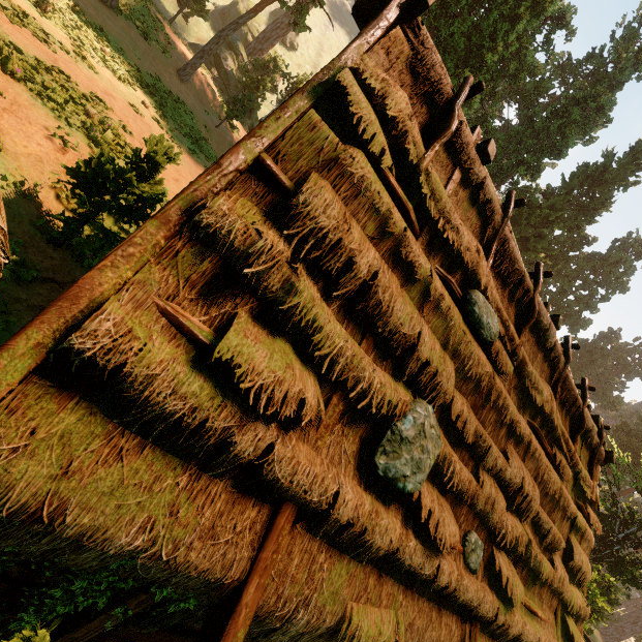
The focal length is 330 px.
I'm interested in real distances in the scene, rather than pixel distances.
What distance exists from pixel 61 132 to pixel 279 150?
917cm

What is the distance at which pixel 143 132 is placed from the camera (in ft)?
45.3

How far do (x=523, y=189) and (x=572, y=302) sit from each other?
18.4 m

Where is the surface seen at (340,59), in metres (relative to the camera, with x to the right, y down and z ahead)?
(0.20, -2.65, 3.37)

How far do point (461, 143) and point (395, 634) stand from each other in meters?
5.95

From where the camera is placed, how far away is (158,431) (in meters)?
2.08

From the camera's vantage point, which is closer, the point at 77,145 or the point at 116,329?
the point at 116,329

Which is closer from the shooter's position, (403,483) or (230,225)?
(230,225)

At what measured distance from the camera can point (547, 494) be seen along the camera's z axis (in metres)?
6.51

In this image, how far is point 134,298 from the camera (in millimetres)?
2037

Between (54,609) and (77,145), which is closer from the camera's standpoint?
(54,609)

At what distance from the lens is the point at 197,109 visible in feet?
78.6

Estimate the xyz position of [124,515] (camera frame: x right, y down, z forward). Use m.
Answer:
(-1.16, 1.15, 1.96)

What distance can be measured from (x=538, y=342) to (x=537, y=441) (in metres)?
1.94

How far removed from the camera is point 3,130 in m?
7.37

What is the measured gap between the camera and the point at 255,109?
35070 millimetres

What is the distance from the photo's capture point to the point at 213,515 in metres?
2.30

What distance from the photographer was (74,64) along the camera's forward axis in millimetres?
12510

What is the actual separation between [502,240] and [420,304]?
2606 millimetres

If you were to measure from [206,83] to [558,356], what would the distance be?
1230 inches

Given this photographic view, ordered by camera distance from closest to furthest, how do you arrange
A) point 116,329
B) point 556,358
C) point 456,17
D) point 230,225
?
point 116,329, point 230,225, point 556,358, point 456,17

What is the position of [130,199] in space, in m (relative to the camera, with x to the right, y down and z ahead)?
(-3.95, -2.53, 6.90)

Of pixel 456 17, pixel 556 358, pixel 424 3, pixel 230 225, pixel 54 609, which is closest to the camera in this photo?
pixel 230 225
